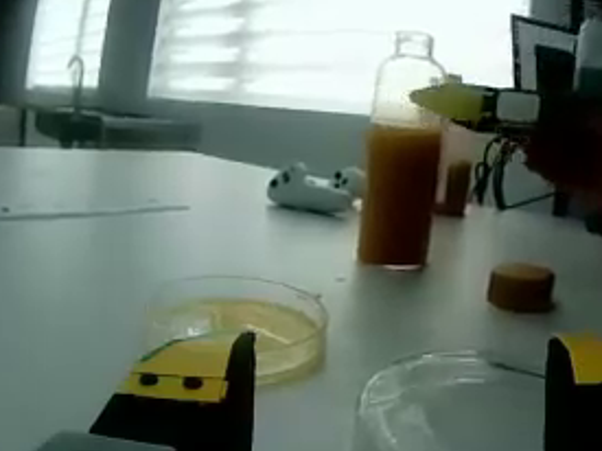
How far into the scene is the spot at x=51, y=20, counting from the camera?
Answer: around 320 cm
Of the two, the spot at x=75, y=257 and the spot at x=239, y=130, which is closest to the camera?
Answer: the spot at x=75, y=257
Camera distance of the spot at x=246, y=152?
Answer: around 174 cm
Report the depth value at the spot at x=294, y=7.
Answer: around 159 cm
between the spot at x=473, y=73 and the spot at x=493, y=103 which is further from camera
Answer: the spot at x=473, y=73
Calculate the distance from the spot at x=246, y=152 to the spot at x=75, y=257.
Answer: around 141 cm
